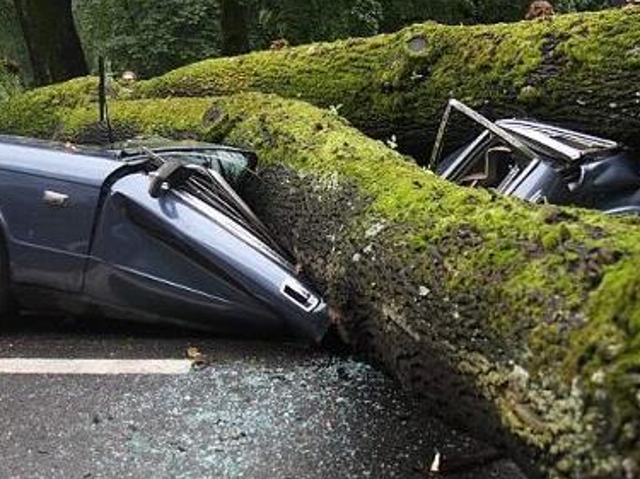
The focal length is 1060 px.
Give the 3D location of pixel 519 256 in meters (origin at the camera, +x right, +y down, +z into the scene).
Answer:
(0.50, 0.04, 2.64)

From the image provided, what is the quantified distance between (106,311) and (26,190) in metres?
0.64

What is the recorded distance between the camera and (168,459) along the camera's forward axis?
11.0ft

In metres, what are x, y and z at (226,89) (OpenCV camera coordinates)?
(-0.67, -1.07, 7.55)

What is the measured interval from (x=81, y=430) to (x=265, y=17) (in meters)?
15.5

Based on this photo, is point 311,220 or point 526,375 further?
point 311,220

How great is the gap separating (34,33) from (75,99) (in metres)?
4.95

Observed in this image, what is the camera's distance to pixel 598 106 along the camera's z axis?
4.88 m

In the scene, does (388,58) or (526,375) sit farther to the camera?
(388,58)

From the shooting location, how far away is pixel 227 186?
5.14 meters

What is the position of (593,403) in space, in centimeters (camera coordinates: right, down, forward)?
(51, 31, 197)

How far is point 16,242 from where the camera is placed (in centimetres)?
471

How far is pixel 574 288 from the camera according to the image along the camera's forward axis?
2.27 m

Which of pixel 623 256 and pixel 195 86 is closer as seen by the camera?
pixel 623 256

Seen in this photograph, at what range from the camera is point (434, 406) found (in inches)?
121

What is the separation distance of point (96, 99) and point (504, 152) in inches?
179

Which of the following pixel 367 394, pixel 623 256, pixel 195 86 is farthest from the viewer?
pixel 195 86

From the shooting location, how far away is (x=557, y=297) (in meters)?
2.30

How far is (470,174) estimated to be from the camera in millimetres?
5431

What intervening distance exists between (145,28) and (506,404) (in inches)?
602

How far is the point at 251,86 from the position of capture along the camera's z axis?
7.31 metres

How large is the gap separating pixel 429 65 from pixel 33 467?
140 inches

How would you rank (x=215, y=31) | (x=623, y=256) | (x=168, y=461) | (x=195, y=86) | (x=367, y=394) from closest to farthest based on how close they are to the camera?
(x=623, y=256), (x=168, y=461), (x=367, y=394), (x=195, y=86), (x=215, y=31)
